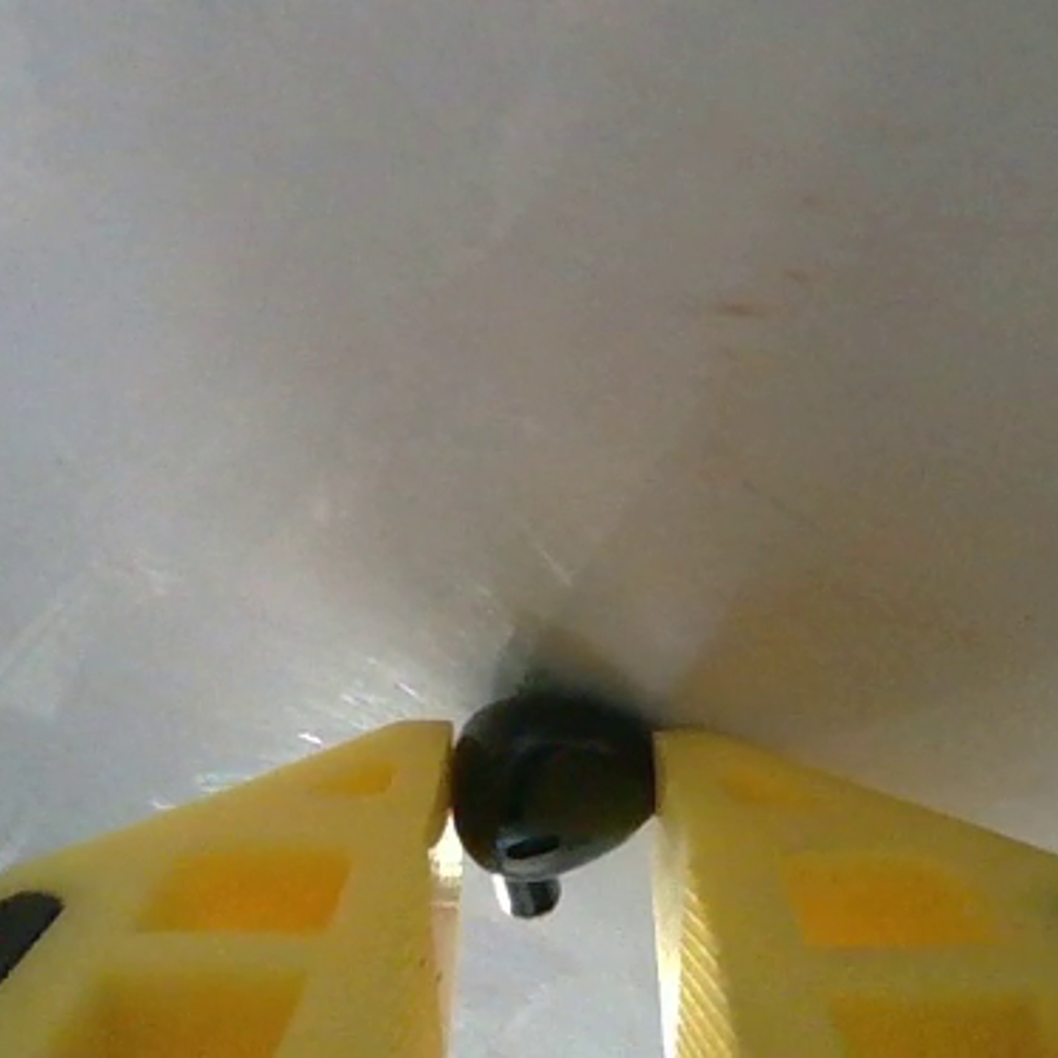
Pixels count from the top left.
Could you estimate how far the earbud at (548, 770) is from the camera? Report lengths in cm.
That's 8.3 centimeters.
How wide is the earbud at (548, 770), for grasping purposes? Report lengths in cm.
It's about 1.6 centimeters across.
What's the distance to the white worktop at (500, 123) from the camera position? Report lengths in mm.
It's about 59 millimeters away.
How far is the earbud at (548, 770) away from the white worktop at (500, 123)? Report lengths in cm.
Approximately 4.9 centimeters.
